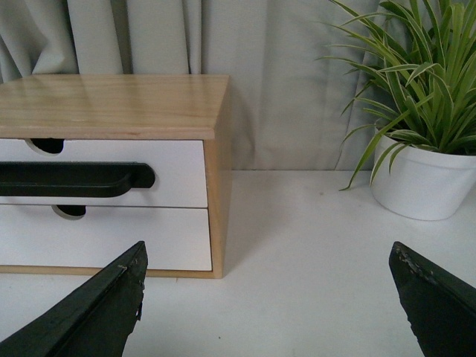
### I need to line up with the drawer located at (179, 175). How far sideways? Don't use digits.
Left by sixty-eight millimetres

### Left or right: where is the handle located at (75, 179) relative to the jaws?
Left

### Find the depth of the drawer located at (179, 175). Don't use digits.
Three hundred two millimetres

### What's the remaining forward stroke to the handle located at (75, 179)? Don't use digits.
One hundred seventy-two millimetres

